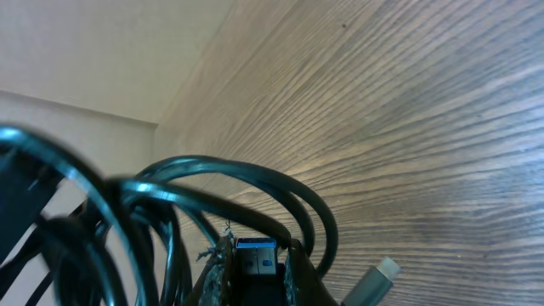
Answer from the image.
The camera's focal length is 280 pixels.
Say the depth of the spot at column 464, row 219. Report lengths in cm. roughly 16.8 cm
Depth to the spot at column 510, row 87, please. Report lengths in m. roughly 0.158 m
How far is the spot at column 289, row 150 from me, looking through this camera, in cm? roughly 32.5 cm
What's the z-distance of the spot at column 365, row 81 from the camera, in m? roughly 0.246 m
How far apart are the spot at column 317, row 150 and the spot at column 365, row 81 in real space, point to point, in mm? roughly 82 mm
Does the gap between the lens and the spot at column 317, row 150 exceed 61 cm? no
